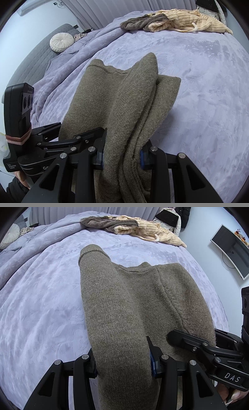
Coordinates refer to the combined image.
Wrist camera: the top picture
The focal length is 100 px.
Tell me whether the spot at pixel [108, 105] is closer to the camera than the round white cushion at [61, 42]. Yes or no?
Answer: Yes
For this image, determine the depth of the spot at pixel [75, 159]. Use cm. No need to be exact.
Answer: 7 cm
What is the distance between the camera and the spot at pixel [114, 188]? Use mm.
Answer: 76 mm
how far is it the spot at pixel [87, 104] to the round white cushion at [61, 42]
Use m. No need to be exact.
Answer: 1.36 m
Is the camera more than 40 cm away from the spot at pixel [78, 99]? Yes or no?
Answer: No
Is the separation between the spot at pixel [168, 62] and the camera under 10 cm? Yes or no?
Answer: No
